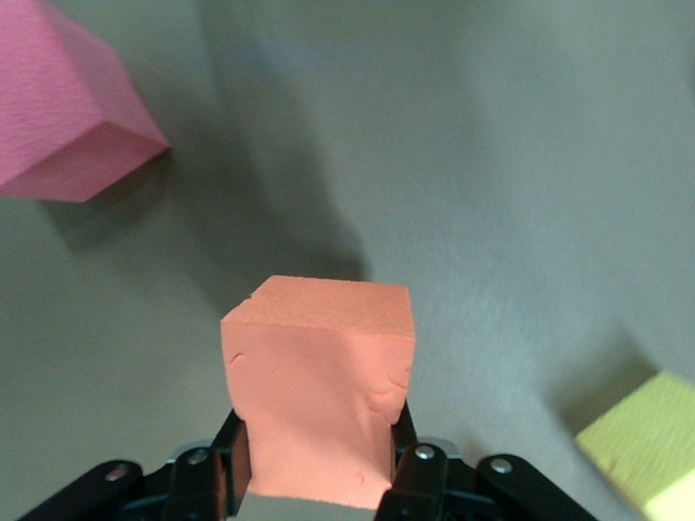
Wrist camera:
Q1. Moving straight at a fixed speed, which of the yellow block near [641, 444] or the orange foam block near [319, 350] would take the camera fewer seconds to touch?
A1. the orange foam block

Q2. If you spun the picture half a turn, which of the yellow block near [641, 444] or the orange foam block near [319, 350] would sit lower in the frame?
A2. the orange foam block

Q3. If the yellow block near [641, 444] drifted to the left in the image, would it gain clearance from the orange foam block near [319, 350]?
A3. no

